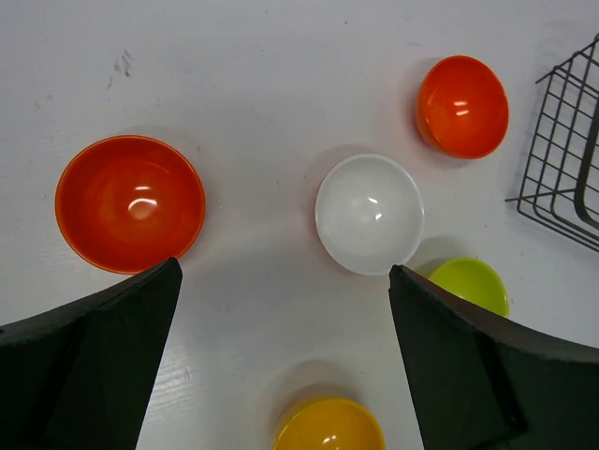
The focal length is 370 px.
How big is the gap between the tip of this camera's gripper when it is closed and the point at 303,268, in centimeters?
23.9

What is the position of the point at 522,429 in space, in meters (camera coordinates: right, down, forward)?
(0.040, 0.036, 0.064)

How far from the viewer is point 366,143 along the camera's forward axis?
415mm

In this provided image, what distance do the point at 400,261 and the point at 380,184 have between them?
0.085m

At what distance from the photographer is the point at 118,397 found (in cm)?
10.1

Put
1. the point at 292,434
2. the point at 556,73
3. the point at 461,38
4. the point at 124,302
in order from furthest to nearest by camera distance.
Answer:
the point at 556,73, the point at 461,38, the point at 292,434, the point at 124,302

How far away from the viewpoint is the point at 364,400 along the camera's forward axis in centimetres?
39.9

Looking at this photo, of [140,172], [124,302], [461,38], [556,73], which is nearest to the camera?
[124,302]

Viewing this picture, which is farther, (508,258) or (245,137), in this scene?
(508,258)

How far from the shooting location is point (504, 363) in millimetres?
66

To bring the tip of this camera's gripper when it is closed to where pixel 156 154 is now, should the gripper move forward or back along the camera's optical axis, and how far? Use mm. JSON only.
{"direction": "forward", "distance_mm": 159}

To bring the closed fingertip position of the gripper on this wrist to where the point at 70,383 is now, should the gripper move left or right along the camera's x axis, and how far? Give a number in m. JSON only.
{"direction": "left", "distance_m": 0.044}

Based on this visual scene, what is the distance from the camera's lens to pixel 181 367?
34.7cm

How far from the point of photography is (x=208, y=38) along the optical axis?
0.371m

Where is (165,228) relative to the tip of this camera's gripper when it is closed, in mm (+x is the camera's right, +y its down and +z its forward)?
(-115, -17, 183)

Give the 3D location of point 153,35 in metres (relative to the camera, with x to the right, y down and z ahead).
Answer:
(-0.141, -0.188, 0.356)

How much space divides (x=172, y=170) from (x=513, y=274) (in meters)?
0.426

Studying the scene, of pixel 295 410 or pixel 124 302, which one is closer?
pixel 124 302

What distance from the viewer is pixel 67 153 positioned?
0.329 metres

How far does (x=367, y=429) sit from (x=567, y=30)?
592mm

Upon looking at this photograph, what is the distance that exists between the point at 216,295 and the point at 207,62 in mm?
235

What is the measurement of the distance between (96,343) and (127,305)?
0.017 metres

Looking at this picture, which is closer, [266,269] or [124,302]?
[124,302]

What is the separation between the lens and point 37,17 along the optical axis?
0.328m

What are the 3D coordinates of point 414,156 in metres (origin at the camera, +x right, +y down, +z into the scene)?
(0.137, -0.084, 0.432)

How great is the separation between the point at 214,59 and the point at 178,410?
1.136ft

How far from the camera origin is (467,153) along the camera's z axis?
16.04 inches
